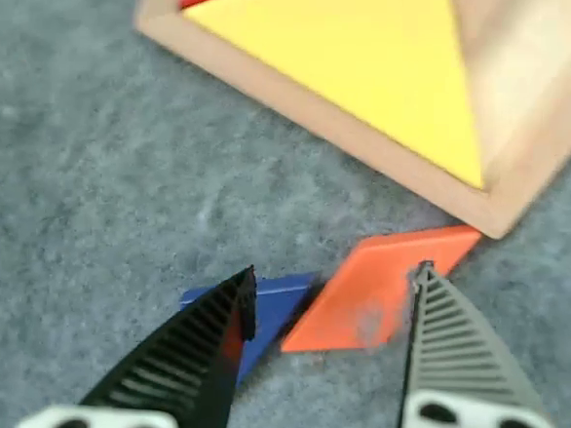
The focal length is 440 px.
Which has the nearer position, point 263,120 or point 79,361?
point 263,120

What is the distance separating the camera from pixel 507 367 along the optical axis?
3.29 inches

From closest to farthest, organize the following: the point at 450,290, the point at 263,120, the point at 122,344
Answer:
1. the point at 450,290
2. the point at 263,120
3. the point at 122,344

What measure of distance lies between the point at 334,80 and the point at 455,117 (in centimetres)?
3.4

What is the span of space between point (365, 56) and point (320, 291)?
0.076 m

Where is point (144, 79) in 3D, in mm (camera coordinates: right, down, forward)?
(-43, -41, 136)

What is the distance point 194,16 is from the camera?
0.400ft

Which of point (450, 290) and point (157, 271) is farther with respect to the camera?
point (157, 271)

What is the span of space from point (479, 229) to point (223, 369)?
0.082 meters

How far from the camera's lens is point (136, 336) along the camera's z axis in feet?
0.543

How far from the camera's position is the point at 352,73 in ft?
0.397

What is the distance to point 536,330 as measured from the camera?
143 mm

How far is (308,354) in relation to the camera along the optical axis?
15.8 cm

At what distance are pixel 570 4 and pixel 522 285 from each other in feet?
0.263

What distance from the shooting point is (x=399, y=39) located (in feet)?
0.382

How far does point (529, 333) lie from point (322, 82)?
0.341ft

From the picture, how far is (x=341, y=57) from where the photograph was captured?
120 millimetres

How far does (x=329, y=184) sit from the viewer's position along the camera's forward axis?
0.140 metres

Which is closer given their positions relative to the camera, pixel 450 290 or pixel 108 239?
pixel 450 290

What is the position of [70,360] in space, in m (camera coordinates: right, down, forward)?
(-0.085, 0.058, 0.174)

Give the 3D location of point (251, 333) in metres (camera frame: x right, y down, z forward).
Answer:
(-0.009, 0.033, 0.120)

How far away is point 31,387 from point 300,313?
121mm

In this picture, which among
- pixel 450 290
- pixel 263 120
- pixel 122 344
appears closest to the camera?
pixel 450 290
